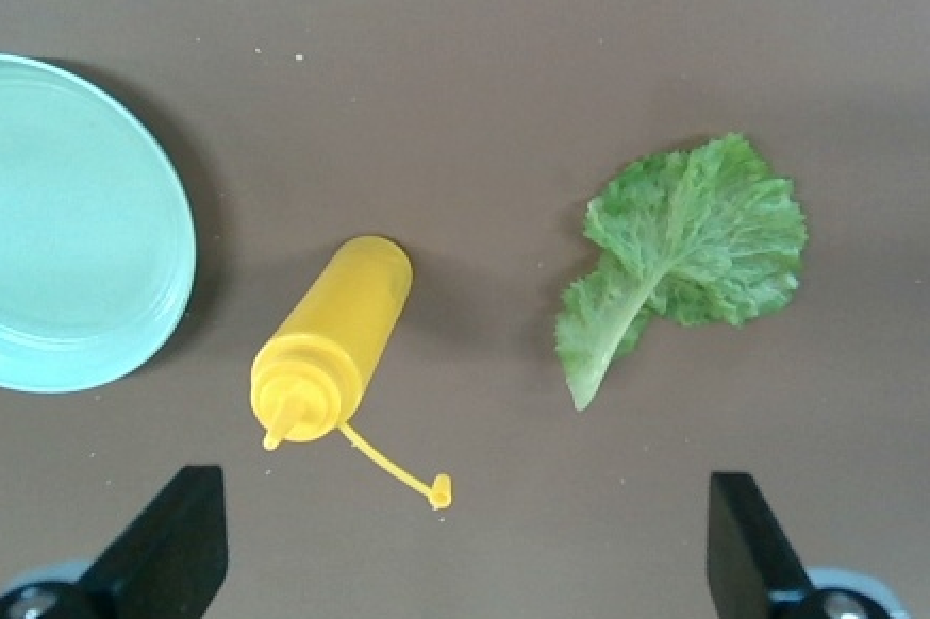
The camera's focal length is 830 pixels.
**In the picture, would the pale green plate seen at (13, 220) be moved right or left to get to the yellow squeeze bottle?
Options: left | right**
right

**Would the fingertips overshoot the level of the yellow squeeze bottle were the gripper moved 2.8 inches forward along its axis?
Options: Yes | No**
No

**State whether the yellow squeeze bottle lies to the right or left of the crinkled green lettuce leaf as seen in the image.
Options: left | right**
left

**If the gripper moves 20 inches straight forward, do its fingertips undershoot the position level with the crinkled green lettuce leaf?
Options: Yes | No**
No

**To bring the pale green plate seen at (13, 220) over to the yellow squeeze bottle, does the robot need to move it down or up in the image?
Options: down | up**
down

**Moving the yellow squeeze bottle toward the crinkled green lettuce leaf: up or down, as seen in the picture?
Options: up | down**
up

